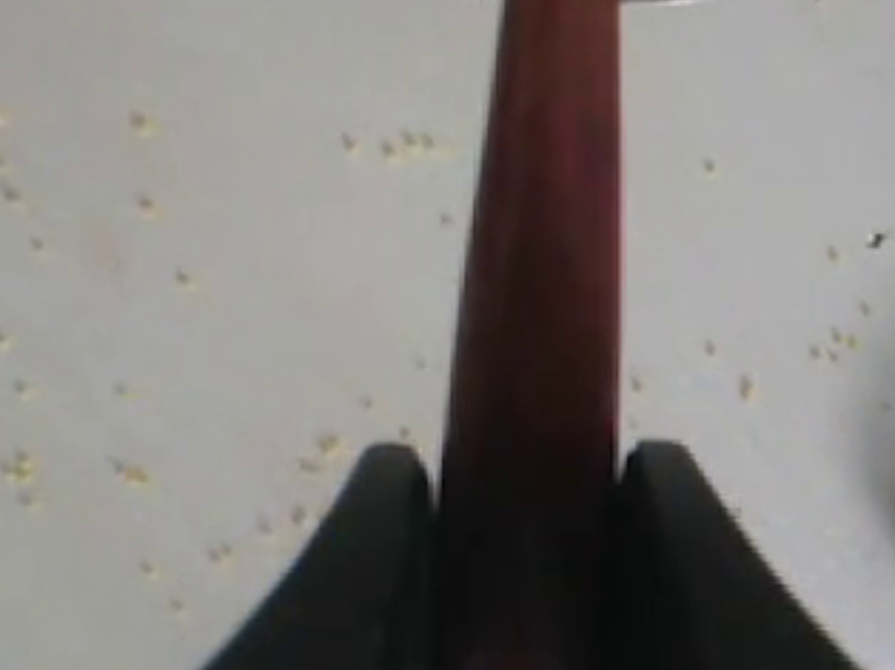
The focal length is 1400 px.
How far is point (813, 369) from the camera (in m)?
0.24
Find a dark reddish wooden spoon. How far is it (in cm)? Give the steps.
Pixel: (531, 406)
Opposite edges: (484, 169), (620, 177)
Apparent size = √((620 - 484)² + (177 - 169)²) = 136 px
True size ≈ 1.1 cm
Depth = focal length · true size / apparent size = 1400 · 1.1 / 136 = 11.3 cm
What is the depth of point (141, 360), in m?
0.22
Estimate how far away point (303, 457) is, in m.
0.23
